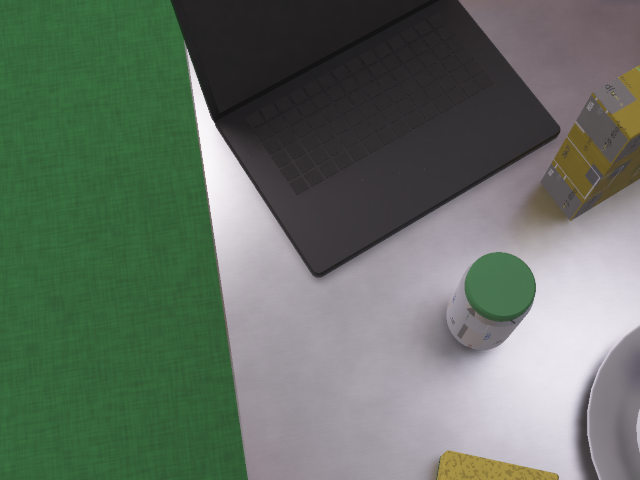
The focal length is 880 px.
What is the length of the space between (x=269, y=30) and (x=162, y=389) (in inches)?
36.70

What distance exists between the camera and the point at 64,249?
69.76 inches

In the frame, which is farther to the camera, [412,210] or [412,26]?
[412,26]

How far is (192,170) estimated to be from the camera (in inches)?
72.21

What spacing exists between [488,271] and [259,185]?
28.0 cm

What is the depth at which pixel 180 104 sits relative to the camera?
1888mm

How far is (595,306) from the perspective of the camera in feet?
3.041

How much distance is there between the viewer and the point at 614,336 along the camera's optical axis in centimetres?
91.6

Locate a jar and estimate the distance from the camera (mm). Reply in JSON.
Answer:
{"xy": [491, 300], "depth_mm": 804}

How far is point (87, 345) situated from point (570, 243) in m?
1.060

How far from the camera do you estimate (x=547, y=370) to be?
2.962 ft

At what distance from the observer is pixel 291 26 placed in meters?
0.944

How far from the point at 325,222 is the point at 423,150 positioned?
139 millimetres

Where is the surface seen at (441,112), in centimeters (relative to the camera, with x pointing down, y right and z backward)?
(-14.3, 13.7, -99.2)

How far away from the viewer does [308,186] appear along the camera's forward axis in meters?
0.960

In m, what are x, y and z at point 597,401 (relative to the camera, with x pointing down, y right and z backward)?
(0.159, 0.274, -0.870)

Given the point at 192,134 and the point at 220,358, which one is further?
the point at 192,134

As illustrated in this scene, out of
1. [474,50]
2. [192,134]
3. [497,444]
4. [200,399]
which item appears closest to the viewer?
[497,444]
